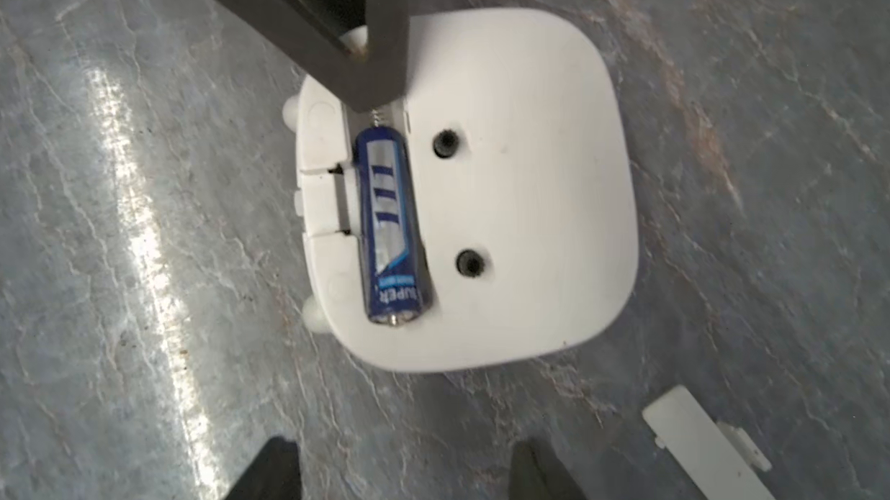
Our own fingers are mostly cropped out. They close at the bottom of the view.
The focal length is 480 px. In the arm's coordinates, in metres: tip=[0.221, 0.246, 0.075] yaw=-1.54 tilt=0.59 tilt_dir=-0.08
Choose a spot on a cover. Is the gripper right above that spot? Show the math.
Cover: pixel (716, 468)
Spot straight below the gripper: (389, 384)
Gap right in the image ≈ 0.110 m
Gap up in the image ≈ -0.026 m
Image right, in the arm's axes = (cos(yaw), sin(yaw)) = (cos(-1.54), sin(-1.54)) = (0.031, -1.000)
Image up, in the arm's axes = (-sin(yaw), cos(yaw)) = (1.000, 0.031)
Move = gap right × image right + gap up × image up = 0.110 × (0.031, -1.000) + (-0.026) × (1.000, 0.031) = (-0.023, -0.111) m
New position = tip + move = (0.221, 0.246) + (-0.023, -0.111) = (0.198, 0.135) m
Distance to move = √((-0.023)² + (-0.111)²) = 0.113 m
Lined up (within 0.02 m)? 0.113 ≥ 0.02, so no
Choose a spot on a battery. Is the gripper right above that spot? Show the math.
Battery: pixel (392, 222)
Spot straight below the gripper: (389, 384)
Gap right in the image ≈ -0.002 m
Gap up in the image ≈ 0.047 m
Image right, in the arm's axes = (cos(yaw), sin(yaw)) = (cos(-1.54), sin(-1.54)) = (0.031, -1.000)
Image up, in the arm's axes = (-sin(yaw), cos(yaw)) = (1.000, 0.031)
Move = gap right × image right + gap up × image up = -0.002 × (0.031, -1.000) + 0.047 × (1.000, 0.031) = (0.047, 0.003) m
New position = tip + move = (0.221, 0.246) + (0.047, 0.003) = (0.268, 0.249) m
Distance to move = √(0.047² + 0.003²) = 0.047 m
Lined up (within 0.02 m)? 0.047 ≥ 0.02, so no
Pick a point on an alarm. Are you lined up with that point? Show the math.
Alarm: pixel (515, 191)
Spot straight below the gripper: (389, 384)
Gap right in the image ≈ 0.031 m
Gap up in the image ≈ 0.055 m
Image right, in the arm's axes = (cos(yaw), sin(yaw)) = (cos(-1.54), sin(-1.54)) = (0.031, -1.000)
Image up, in the arm's axes = (-sin(yaw), cos(yaw)) = (1.000, 0.031)
Move = gap right × image right + gap up × image up = 0.031 × (0.031, -1.000) + 0.055 × (1.000, 0.031) = (0.056, -0.029) m
New position = tip + move = (0.221, 0.246) + (0.056, -0.029) = (0.277, 0.217) m
Distance to move = √(0.056² + (-0.029)²) = 0.063 m
Lined up (within 0.02 m)? 0.063 ≥ 0.02, so no
